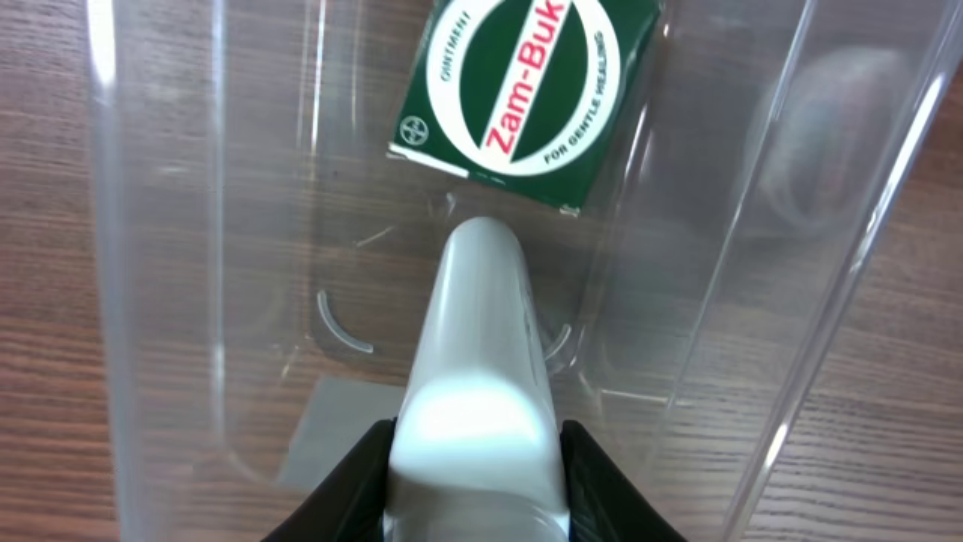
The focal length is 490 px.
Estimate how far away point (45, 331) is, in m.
0.185
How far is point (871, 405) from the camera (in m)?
0.223
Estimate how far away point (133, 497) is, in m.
0.210
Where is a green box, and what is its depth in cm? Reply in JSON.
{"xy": [527, 65], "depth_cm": 13.8}
